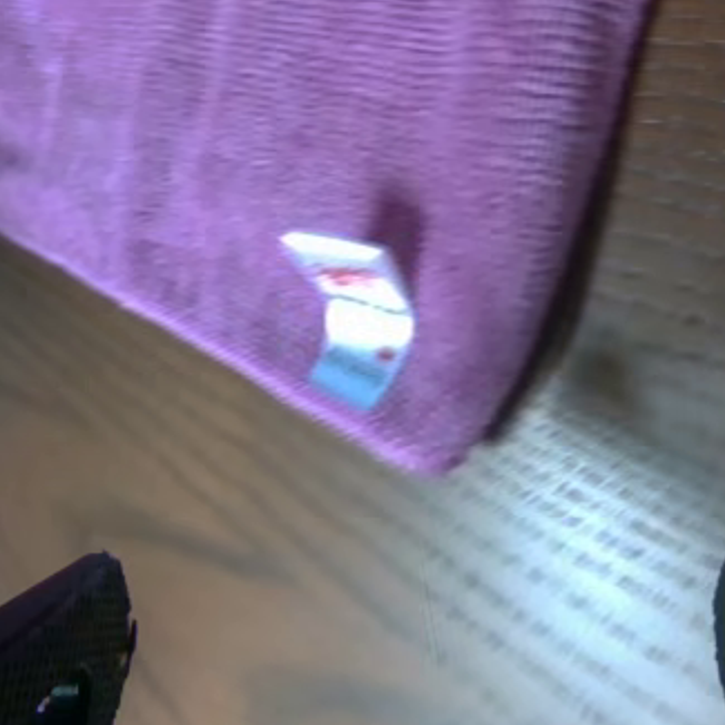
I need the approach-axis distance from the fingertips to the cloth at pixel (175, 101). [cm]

11 cm

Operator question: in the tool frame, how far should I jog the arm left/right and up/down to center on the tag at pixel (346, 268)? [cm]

1 cm to the left and 3 cm up

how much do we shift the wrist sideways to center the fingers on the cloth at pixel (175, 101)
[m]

0.06 m to the left

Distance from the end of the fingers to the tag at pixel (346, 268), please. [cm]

6 cm

